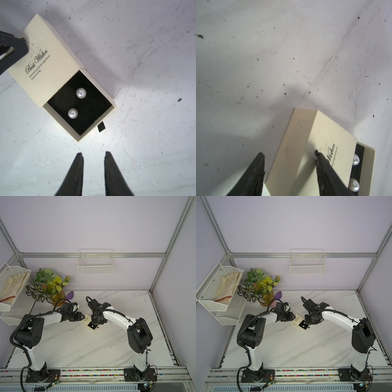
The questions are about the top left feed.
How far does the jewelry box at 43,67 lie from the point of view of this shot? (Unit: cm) 14cm
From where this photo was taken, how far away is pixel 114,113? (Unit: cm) 18cm
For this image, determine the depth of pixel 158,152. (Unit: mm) 189mm
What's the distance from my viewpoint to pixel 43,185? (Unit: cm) 22cm
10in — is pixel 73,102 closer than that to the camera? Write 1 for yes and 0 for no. 1
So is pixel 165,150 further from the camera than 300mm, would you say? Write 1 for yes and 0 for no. 0
